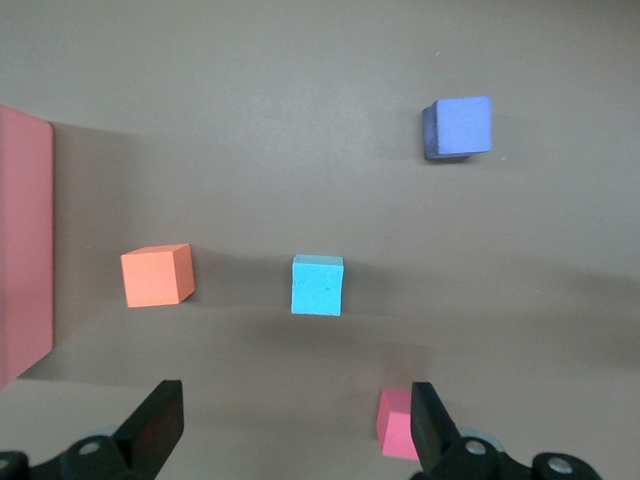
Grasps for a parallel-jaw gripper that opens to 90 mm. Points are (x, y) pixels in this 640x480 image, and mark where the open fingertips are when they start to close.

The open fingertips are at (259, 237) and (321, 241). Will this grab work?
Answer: No

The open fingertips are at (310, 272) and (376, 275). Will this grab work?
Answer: No

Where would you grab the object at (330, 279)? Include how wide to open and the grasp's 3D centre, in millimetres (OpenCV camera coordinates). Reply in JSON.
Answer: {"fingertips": [[286, 281], [348, 284]], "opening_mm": 77, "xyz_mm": [-7, 47, 476]}

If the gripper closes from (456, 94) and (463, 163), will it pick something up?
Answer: Yes

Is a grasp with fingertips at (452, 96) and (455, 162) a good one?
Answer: Yes

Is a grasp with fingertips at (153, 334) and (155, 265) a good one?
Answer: No

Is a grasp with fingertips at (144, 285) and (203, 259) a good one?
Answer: No

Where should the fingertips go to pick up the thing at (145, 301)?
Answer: [[159, 307], [161, 238]]

